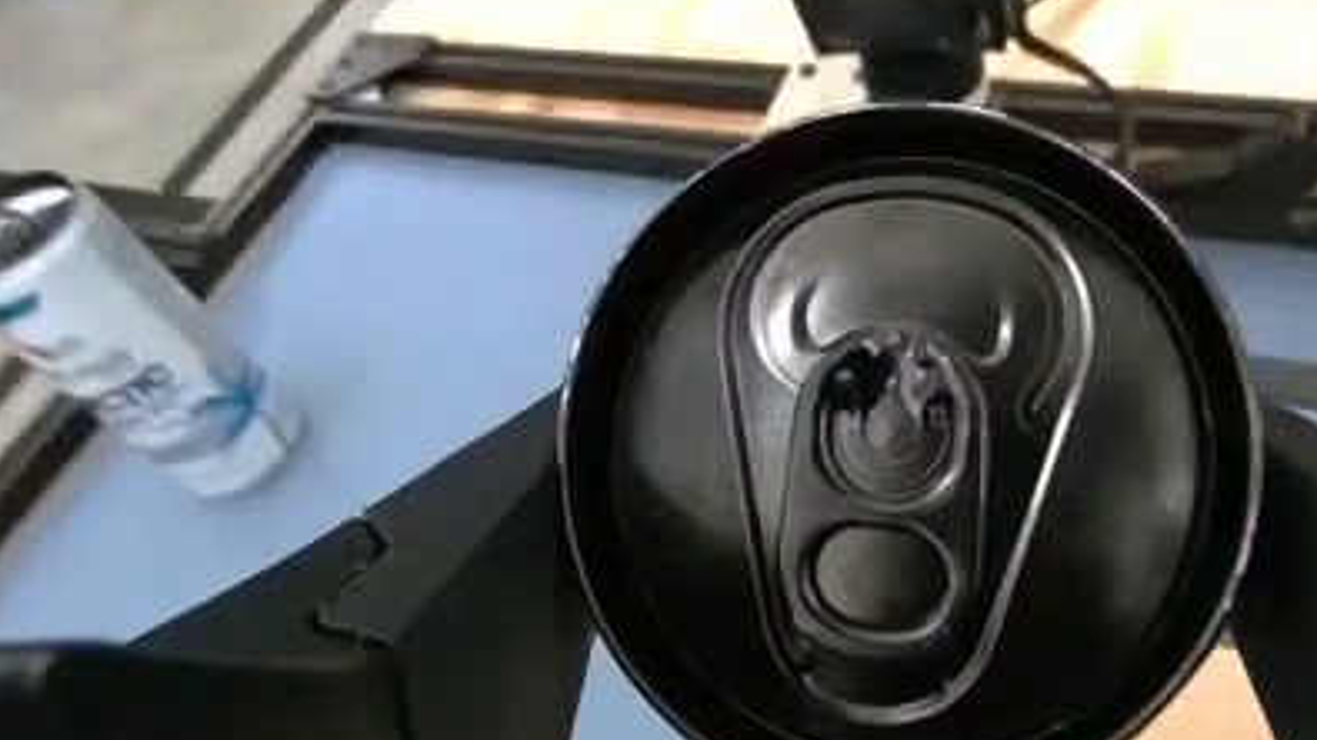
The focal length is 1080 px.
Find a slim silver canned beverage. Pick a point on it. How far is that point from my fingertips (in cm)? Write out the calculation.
Where the fingertips would meet: pixel (903, 433), depth ~ 11.0 cm
Slim silver canned beverage: pixel (41, 265), depth ~ 37.7 cm
Ahead = object depth - fingertip depth = 37.7 - 11.0 = 26.7 cm
Right of the fingertips ~ -27.9 cm
Down from the fingertips ~ -1.2 cm
Total distance = sqrt(ahead**2 + right**2 + down**2) = sqrt(26.7**2 + (-27.9)**2 + (-1.2)**2) = 38.6 cm
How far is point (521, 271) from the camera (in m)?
0.54
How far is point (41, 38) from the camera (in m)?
2.52
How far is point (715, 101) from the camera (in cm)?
58.6
